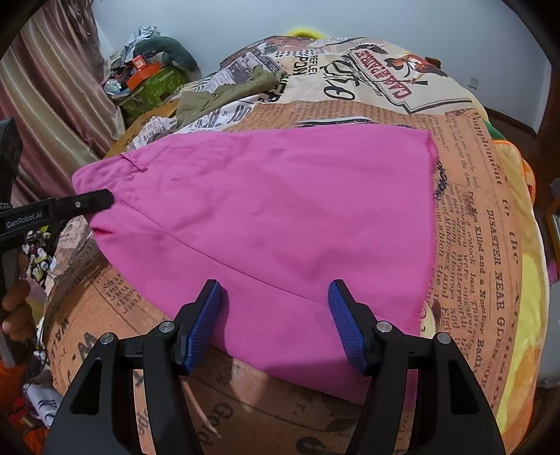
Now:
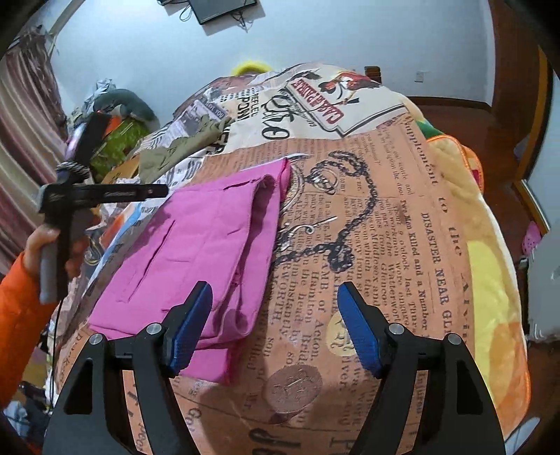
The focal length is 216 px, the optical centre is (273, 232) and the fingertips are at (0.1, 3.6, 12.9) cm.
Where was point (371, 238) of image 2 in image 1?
[444, 221]
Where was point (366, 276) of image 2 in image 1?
[439, 261]
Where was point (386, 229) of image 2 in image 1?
[457, 215]
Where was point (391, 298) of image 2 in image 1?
[457, 292]
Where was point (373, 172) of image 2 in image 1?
[441, 155]
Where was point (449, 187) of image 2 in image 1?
[511, 192]
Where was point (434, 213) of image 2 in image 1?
[498, 213]
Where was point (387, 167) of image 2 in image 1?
[456, 154]
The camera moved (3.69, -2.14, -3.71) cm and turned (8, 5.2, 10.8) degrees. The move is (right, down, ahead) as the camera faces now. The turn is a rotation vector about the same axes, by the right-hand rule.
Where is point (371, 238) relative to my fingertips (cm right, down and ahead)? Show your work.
Same point in image 1: (444, 221)
Lens distortion: too large to triangulate
Estimated depth ≈ 19.6 cm
Right of the camera ≈ 9.6 cm
Down from the camera ≈ 0.6 cm
From the fingertips = (right, down, depth) - fingertips = (9.6, 0.6, 19.6) - (0.1, 3.6, 12.9) = (9.5, -3.0, 6.7) cm
Between the fingers? no
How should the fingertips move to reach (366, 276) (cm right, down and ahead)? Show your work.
Same point in image 1: (439, 261)
Lens distortion: too large to triangulate
Estimated depth ≈ 17.2 cm
Right of the camera ≈ 8.1 cm
Down from the camera ≈ 3.8 cm
From the fingertips = (right, down, depth) - fingertips = (8.1, 3.8, 17.2) - (0.1, 3.6, 12.9) = (8.0, 0.2, 4.3) cm
Between the fingers? no
